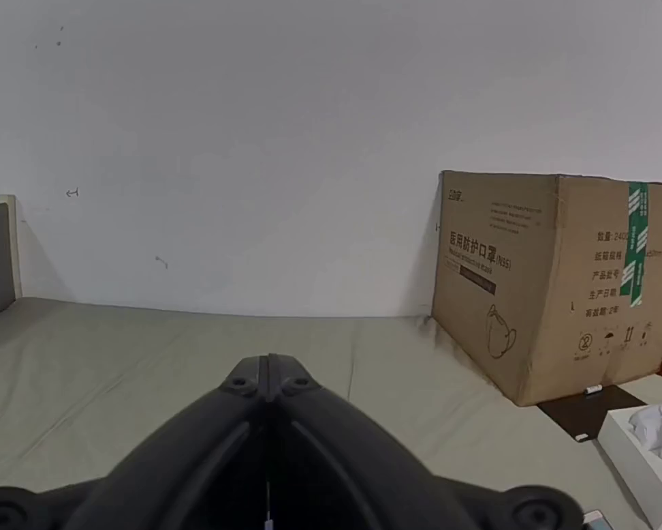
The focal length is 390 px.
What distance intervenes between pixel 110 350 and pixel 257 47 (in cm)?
100.0

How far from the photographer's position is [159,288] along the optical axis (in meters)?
1.210

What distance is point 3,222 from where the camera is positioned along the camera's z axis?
39.14 inches

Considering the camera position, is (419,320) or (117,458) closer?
(117,458)

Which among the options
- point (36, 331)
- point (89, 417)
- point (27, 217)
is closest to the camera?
point (89, 417)

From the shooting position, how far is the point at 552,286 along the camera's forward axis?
2.376 ft

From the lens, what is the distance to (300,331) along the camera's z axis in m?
1.156

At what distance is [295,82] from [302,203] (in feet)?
1.270

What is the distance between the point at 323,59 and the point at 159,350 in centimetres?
99.1

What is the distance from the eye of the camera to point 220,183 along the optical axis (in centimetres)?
115.7

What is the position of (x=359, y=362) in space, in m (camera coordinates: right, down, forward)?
(0.077, 0.249, 0.979)

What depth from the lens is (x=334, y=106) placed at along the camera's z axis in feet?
3.768

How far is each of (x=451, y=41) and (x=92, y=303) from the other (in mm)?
1557

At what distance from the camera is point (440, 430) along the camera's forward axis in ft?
2.317

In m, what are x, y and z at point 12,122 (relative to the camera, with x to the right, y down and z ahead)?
(-1.132, -0.476, 0.989)

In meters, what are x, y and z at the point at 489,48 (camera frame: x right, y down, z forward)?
(0.594, -0.728, 1.166)

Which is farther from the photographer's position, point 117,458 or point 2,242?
point 2,242

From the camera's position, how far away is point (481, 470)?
0.589m

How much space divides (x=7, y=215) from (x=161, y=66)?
764 millimetres

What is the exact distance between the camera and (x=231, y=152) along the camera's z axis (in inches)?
44.81

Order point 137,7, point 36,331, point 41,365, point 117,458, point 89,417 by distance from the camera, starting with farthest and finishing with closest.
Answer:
point 137,7 → point 36,331 → point 41,365 → point 89,417 → point 117,458

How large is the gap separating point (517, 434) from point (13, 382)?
105.0 centimetres

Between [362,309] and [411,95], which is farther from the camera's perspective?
[362,309]
